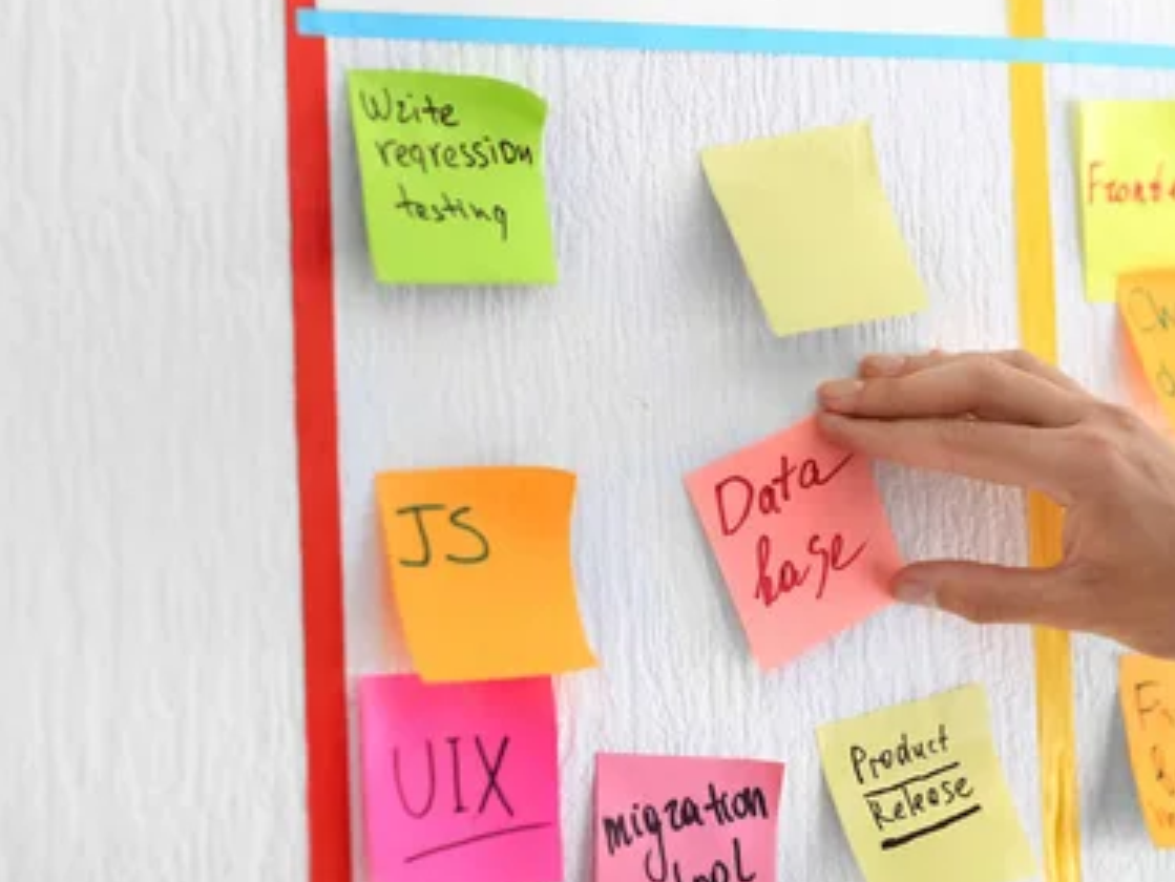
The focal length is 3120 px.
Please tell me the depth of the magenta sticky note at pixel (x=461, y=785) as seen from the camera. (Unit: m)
1.100
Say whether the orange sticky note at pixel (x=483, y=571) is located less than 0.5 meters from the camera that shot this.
no
